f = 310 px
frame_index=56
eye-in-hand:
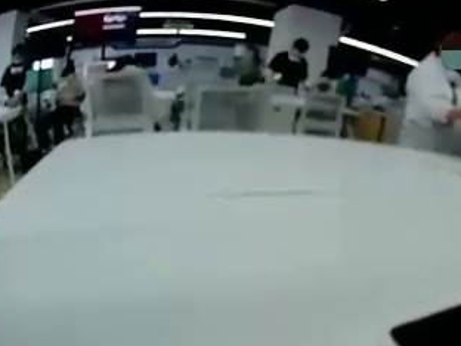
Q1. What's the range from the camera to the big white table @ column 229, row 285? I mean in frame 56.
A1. 0.331 metres

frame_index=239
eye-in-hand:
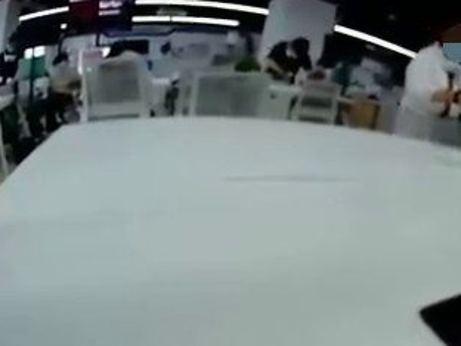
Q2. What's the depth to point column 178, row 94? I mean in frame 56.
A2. 2.854 metres

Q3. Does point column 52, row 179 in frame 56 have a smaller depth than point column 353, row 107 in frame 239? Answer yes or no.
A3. Yes

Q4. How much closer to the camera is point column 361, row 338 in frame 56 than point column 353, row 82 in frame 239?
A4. 4.347 metres

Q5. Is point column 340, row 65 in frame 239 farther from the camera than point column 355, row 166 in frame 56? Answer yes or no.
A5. Yes

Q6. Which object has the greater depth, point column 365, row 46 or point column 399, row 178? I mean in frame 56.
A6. Point column 365, row 46

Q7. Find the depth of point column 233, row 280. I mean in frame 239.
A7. 0.307 metres

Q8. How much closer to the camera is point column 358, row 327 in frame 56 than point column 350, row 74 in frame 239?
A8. 4.270 metres

